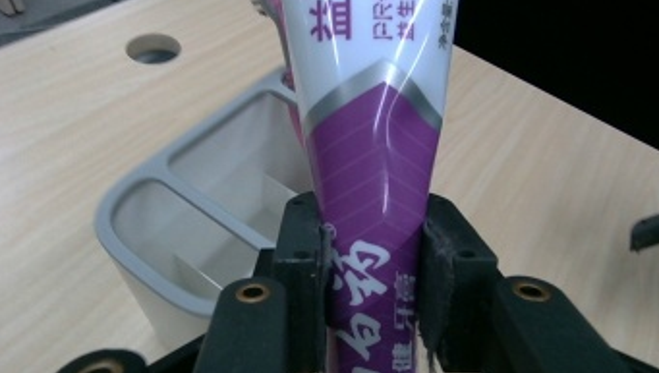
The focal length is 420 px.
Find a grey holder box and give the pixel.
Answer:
(201, 225)

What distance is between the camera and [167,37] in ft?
1.38

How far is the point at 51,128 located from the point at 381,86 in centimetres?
33.4

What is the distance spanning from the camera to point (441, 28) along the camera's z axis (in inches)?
3.07

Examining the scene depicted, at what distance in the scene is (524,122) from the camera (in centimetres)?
42.0

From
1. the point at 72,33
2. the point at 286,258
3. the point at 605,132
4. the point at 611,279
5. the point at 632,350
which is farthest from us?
the point at 605,132

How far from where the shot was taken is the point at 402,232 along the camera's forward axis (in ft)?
0.26

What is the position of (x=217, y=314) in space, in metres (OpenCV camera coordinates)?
(-0.017, 0.019, 0.062)

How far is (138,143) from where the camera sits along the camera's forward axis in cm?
32.8

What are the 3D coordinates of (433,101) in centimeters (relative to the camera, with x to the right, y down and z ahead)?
(2.0, -1.6, 8.0)

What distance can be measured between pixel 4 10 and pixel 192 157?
1.66m

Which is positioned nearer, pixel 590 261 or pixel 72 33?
pixel 590 261

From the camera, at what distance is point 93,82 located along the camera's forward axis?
36.2 centimetres

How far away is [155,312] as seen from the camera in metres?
0.18

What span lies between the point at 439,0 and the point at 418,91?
1.7 cm

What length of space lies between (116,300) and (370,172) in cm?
22.9

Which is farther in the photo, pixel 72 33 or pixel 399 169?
pixel 72 33

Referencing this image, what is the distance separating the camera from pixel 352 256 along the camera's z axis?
0.260ft
